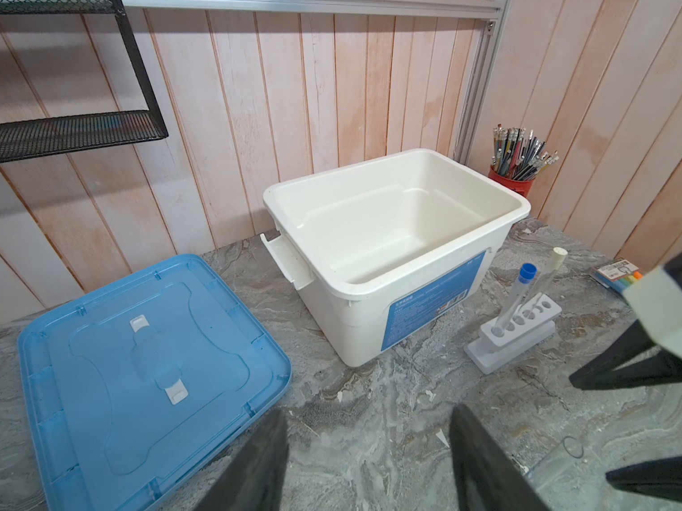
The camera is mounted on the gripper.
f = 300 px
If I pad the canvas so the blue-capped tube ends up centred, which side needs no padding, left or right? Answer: left
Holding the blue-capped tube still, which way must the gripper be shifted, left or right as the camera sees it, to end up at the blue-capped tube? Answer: right
